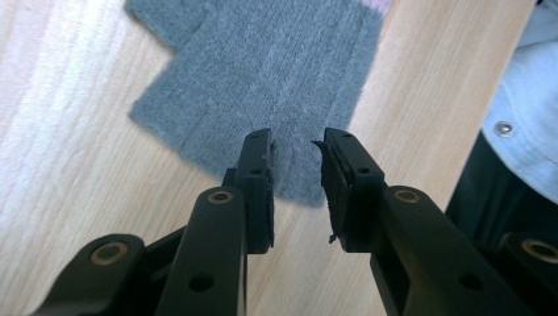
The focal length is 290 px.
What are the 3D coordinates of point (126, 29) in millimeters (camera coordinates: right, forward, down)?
(-63, 118, -53)

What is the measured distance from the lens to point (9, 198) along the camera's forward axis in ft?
0.365

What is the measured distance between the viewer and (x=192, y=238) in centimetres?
6.1

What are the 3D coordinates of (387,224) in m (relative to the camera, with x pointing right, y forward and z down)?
(0.027, 0.072, 0.017)

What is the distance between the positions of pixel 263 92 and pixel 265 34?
0.080ft

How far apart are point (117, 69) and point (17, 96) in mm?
38

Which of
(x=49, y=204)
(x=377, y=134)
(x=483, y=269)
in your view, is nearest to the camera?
(x=483, y=269)

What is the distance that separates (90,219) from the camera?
4.67 inches

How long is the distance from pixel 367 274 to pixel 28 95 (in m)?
0.176

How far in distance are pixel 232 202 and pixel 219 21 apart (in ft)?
0.273

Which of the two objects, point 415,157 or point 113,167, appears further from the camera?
point 415,157

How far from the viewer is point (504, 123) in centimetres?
18.2

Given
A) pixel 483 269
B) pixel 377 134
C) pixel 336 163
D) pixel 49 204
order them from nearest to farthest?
pixel 483 269 → pixel 336 163 → pixel 49 204 → pixel 377 134

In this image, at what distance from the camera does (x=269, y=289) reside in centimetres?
14.1

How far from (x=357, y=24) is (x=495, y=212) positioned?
0.152 metres

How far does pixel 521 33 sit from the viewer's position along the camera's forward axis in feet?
0.617

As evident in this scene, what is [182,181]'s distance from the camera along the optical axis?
12.7 cm

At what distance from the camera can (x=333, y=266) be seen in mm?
149

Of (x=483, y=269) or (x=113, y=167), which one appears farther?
(x=113, y=167)

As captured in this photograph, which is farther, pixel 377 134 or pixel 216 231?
pixel 377 134

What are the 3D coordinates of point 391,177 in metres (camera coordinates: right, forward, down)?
(0.061, 0.154, 0.010)

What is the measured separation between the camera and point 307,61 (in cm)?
13.0

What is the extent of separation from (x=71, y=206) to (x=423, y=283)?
0.129m
